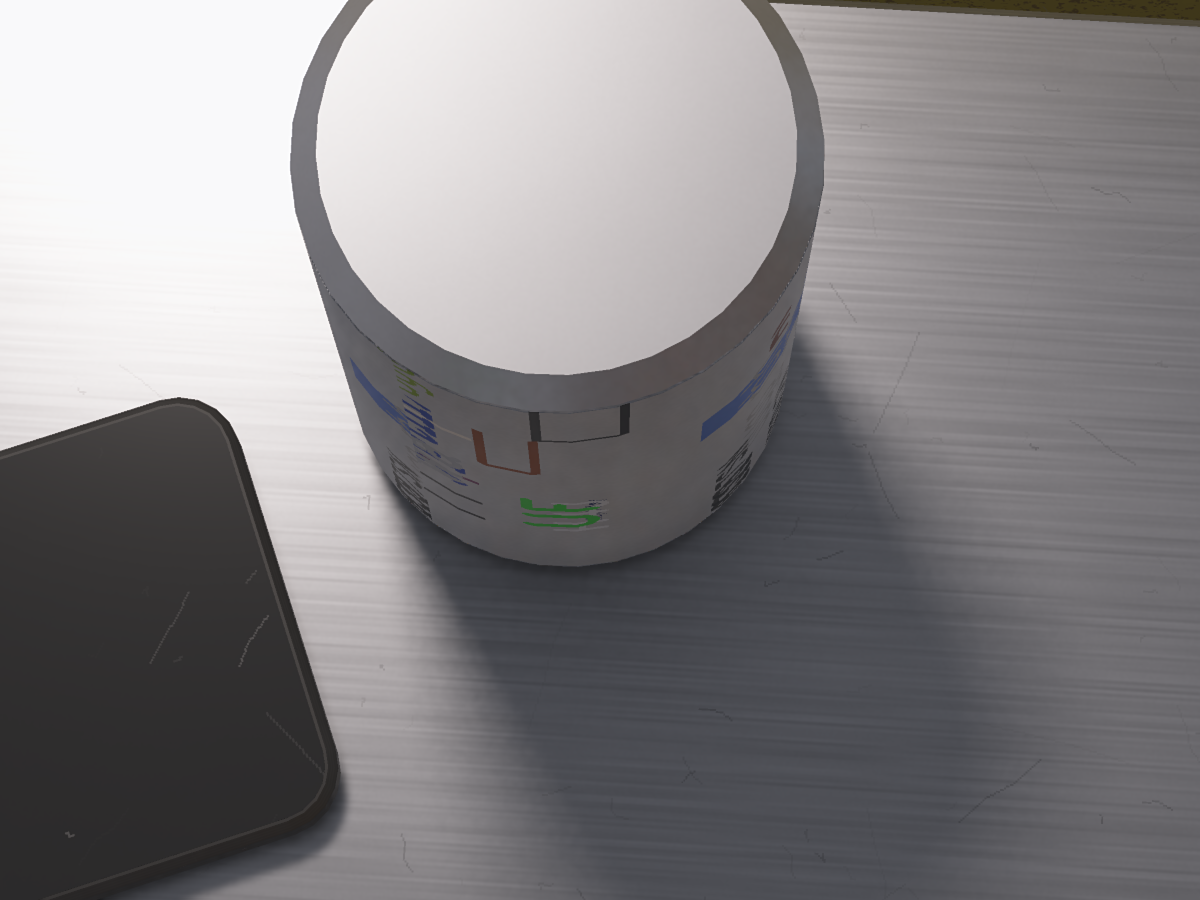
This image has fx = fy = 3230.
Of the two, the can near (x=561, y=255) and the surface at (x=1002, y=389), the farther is the surface at (x=1002, y=389).
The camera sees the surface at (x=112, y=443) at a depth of 537 mm.
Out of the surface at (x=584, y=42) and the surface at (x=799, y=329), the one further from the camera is the surface at (x=799, y=329).
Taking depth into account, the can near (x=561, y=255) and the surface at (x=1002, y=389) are 132 mm apart.
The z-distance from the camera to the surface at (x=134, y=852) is 521 mm.
